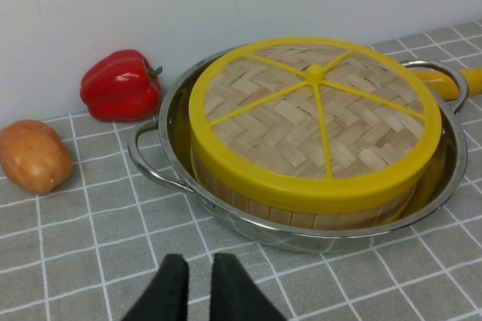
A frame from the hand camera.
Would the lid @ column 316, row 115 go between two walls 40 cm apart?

yes

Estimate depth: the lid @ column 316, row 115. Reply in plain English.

36.4 cm or so.

